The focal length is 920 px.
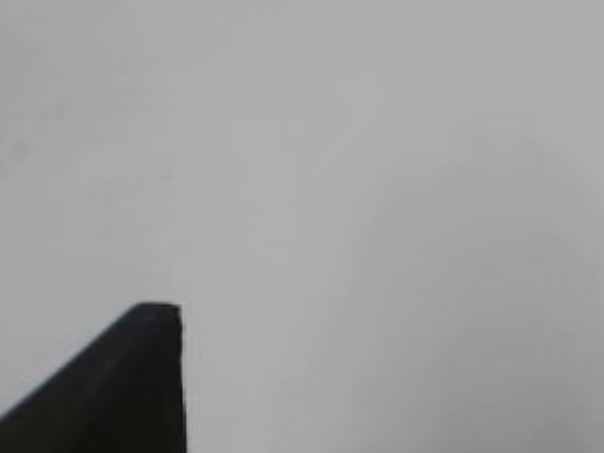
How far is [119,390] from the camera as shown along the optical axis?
0.100m

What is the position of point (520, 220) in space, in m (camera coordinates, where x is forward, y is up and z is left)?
(0.412, 0.002, -0.099)

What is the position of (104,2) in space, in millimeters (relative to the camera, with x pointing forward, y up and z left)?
(498, 118, 103)

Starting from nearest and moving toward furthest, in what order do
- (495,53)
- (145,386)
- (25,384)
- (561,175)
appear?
(145,386) → (25,384) → (561,175) → (495,53)

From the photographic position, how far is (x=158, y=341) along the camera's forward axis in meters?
0.111

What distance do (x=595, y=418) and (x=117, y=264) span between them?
0.688ft

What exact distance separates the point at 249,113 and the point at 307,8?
0.253 ft

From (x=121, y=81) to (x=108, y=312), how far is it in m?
0.128

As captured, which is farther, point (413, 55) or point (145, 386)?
point (413, 55)

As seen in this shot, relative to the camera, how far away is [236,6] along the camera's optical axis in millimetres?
493

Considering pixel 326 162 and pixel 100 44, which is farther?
pixel 100 44

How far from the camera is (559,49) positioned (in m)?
0.467

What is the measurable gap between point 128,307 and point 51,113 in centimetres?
11.6

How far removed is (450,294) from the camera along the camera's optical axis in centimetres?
39.3

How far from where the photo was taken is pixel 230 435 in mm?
367

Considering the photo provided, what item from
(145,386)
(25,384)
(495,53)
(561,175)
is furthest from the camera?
(495,53)

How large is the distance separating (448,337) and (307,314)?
60 millimetres

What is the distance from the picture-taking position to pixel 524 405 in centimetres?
36.5

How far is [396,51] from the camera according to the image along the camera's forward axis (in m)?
0.471

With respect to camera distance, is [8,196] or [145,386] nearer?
[145,386]

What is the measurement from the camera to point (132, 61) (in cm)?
47.4

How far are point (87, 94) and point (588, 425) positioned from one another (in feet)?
0.916

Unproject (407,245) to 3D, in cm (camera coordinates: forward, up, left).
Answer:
(40.8, -0.8, -4.7)
